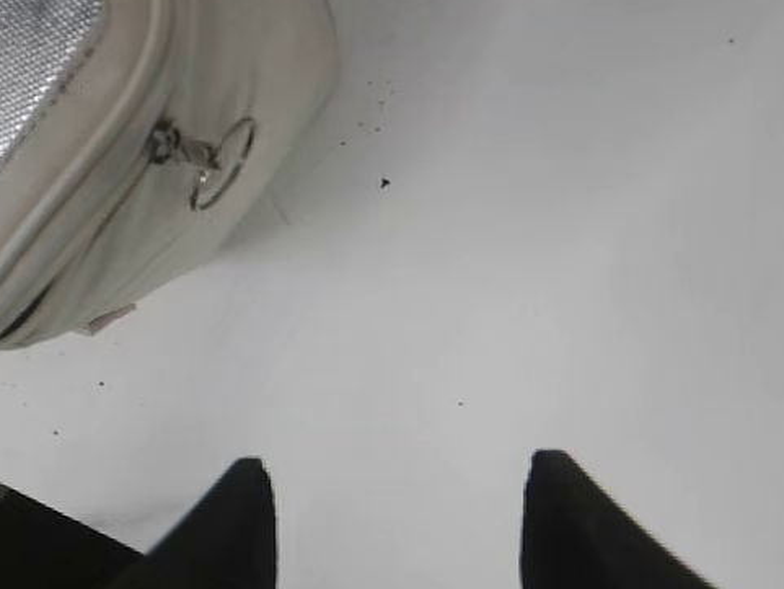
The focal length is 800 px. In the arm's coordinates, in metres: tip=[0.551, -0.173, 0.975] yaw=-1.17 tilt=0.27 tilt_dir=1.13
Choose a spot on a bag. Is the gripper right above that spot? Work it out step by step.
Bag: at (259, 74)
Where the gripper would land: (480, 307)
Error right in the picture ≈ -0.065 m
Error up in the picture ≈ 0.079 m
Picture right, in the arm's axes = (cos(yaw), sin(yaw)) = (cos(-1.17), sin(-1.17)) = (0.390, -0.921)
Picture up, in the arm's axes = (-sin(yaw), cos(yaw)) = (0.921, 0.390)
Move = error right · picture right + error up · picture up = -0.065 · (0.390, -0.921) + 0.079 · (0.921, 0.390) = (0.047, 0.091) m
New position = tip + move = (0.551, -0.173) + (0.047, 0.091) = (0.598, -0.082) m
Length of the move = √(0.047² + 0.091²) = 0.102 m
Lined up (within 0.02 m)? 0.102 ≥ 0.02, so no
